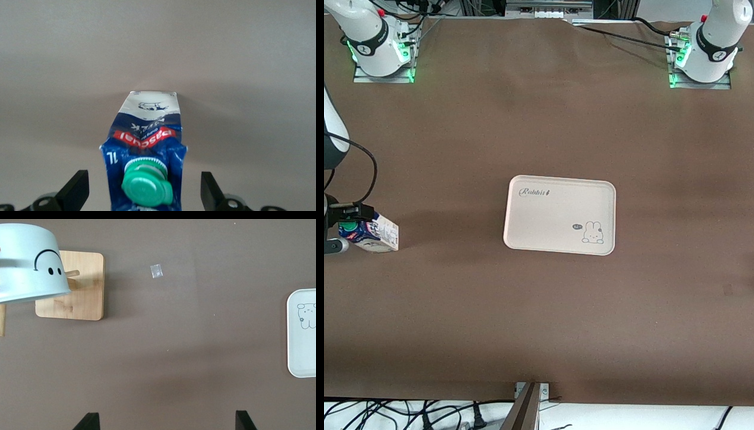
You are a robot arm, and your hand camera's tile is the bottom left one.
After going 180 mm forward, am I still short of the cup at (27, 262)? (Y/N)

N

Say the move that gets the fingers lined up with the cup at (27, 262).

left 178 mm, up 134 mm

